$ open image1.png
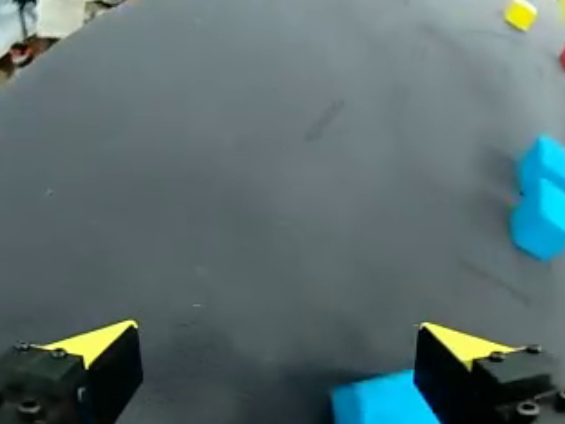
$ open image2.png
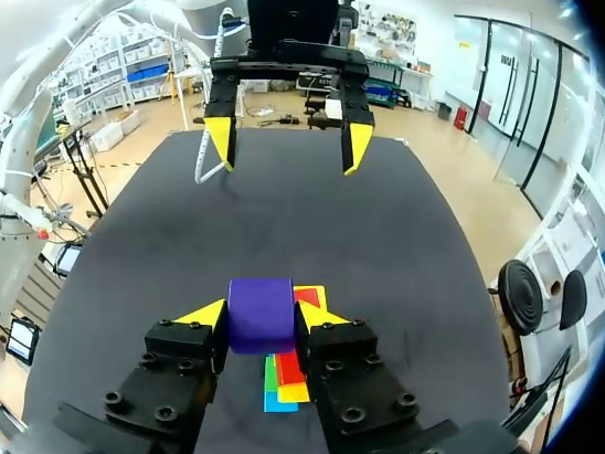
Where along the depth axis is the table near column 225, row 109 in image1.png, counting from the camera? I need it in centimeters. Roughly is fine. 20 cm
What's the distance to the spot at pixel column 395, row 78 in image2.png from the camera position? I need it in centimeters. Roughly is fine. 329 cm
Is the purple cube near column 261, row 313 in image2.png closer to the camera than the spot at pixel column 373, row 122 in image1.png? Yep
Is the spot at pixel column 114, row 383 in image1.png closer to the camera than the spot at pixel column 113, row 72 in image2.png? Yep
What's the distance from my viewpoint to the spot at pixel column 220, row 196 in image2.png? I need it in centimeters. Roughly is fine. 38 cm
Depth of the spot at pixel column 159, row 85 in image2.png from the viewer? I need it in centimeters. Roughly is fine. 315 cm
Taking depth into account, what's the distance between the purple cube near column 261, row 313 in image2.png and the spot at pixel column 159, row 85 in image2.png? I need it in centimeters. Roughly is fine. 482 cm
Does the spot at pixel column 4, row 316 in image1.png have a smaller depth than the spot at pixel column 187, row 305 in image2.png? Yep
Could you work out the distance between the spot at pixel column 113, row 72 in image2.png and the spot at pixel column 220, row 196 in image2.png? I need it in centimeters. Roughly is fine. 516 cm
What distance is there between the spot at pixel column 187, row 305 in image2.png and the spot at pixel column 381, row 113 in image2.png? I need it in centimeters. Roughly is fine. 364 cm
